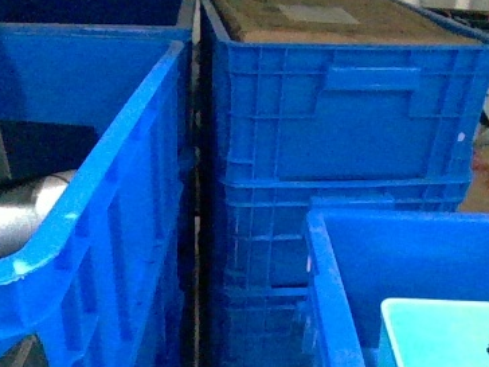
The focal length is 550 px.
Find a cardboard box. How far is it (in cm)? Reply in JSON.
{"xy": [282, 4], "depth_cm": 76.5}
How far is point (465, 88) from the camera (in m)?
0.615
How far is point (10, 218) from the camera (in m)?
0.437
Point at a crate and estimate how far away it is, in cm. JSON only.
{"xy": [297, 112], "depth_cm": 60.1}
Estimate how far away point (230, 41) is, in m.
0.561
